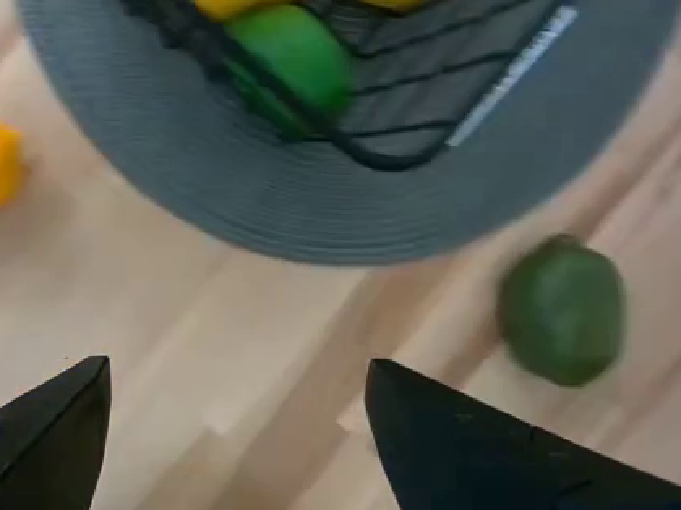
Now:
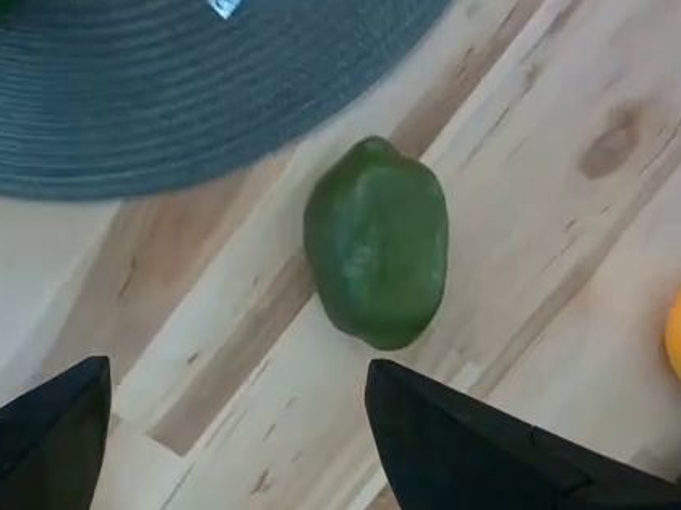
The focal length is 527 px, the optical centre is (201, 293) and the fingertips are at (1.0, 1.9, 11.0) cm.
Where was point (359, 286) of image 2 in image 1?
[560, 337]
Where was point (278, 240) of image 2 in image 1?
[475, 303]
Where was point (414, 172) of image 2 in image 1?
[599, 259]
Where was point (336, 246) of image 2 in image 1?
[542, 307]
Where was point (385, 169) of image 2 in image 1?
[577, 255]
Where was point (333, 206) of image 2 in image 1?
[537, 280]
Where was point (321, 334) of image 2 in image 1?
[502, 374]
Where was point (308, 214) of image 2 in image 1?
[508, 285]
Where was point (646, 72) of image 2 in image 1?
out of view
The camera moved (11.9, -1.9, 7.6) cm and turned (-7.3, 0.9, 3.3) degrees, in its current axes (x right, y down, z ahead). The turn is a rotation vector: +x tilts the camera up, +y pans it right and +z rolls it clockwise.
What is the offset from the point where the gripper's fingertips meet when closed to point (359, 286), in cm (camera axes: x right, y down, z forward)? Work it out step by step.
Same point in image 1: (560, 337)
Lens distortion: small
With the camera's turn undone = (560, 337) rotated by (7.3, -0.9, -3.3) degrees = (548, 249)
Parallax in x = 548 - 359 = 189 px
Pixels from centre = 548 - 201 = 347 px
Depth = (focal length * move right - pixels from centre * move ahead) / parallax = (527 * 11.9 - 347 * 7.6) / 189 = (6271.3 - 2637.2) / 189 = 3634.1 / 189 = 19.2 cm
Right of the camera = (x - centre x) * depth / focal length = (359 - 201) * 19.2 / 527 = 5.8 cm
Down from the camera = (y - centre y) * depth / focal length = (286 - 293) * 19.2 / 527 = -0.3 cm
Offset = (right, down, depth) - fingertips = (5.8, -0.3, 19.2) - (1.0, 1.9, 11.0) = (4.8, -2.2, 8.2) cm
Between the fingers? no
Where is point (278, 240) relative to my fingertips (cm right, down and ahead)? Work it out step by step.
Same point in image 1: (475, 303)
Lens distortion: small
With the camera's turn undone = (475, 303) rotated by (7.3, -0.9, -3.3) degrees = (465, 220)
Parallax in x = 465 - 278 = 187 px
Pixels from centre = 465 - 201 = 264 px
Depth = (focal length * move right - pixels from centre * move ahead) / parallax = (527 * 11.9 - 264 * 7.6) / 187 = (6271.3 - 2006.4) / 187 = 4264.9 / 187 = 22.8 cm
Right of the camera = (x - centre x) * depth / focal length = (278 - 201) * 22.8 / 527 = 3.3 cm
Down from the camera = (y - centre y) * depth / focal length = (240 - 293) * 22.8 / 527 = -2.3 cm
Offset = (right, down, depth) - fingertips = (3.3, -2.3, 22.8) - (1.0, 1.9, 11.0) = (2.3, -4.2, 11.8) cm
Between the fingers? no
